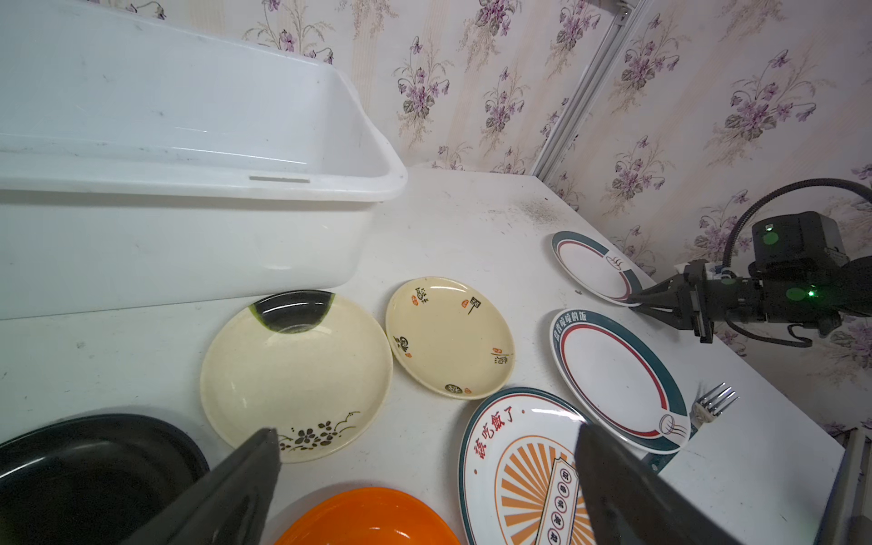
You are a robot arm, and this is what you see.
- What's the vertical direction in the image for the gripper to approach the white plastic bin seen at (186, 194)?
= up
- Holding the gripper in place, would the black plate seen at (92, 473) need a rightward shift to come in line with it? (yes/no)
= Yes.
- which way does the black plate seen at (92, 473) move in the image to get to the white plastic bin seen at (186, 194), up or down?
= up
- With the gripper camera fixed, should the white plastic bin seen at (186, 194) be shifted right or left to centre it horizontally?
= right
